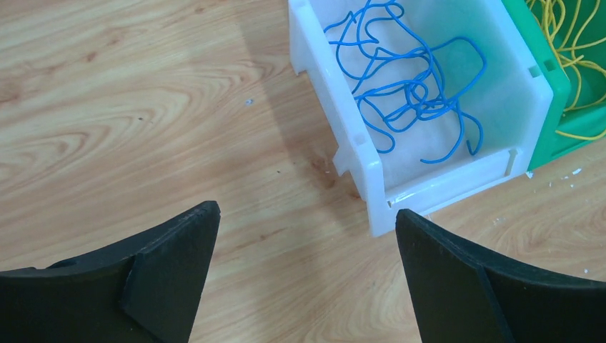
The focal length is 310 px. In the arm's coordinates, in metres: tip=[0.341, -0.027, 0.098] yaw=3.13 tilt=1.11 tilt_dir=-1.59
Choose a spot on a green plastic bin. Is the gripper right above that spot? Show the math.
Green plastic bin: at (584, 121)
Going straight down, the gripper lands at: (305, 226)
Offset right in the image ≈ 0.188 m
Offset up in the image ≈ 0.071 m
Image right, in the arm's axes = (cos(yaw), sin(yaw)) = (cos(3.13), sin(3.13)) = (-1.000, 0.012)
Image up, in the arm's axes = (-sin(yaw), cos(yaw)) = (-0.012, -1.000)
Move = offset right · image right + offset up · image up = 0.188 · (-1.000, 0.012) + 0.071 · (-0.012, -1.000) = (-0.189, -0.069) m
New position = tip + move = (0.341, -0.027) + (-0.189, -0.069) = (0.152, -0.096) m
Distance to move = √((-0.189)² + (-0.069)²) = 0.201 m
Lined up (within 0.02 m)? 0.201 ≥ 0.02, so no
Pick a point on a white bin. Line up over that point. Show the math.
White bin: at (430, 182)
Going straight down, the gripper lands at: (305, 226)
Offset right in the image ≈ 0.079 m
Offset up in the image ≈ 0.026 m
Image right, in the arm's axes = (cos(yaw), sin(yaw)) = (cos(3.13), sin(3.13)) = (-1.000, 0.012)
Image up, in the arm's axes = (-sin(yaw), cos(yaw)) = (-0.012, -1.000)
Move = offset right · image right + offset up · image up = 0.079 · (-1.000, 0.012) + 0.026 · (-0.012, -1.000) = (-0.079, -0.025) m
New position = tip + move = (0.341, -0.027) + (-0.079, -0.025) = (0.262, -0.052) m
Distance to move = √((-0.079)² + (-0.025)²) = 0.083 m
Lined up before the move (within 0.02 m)? 0.083 ≥ 0.02, so no
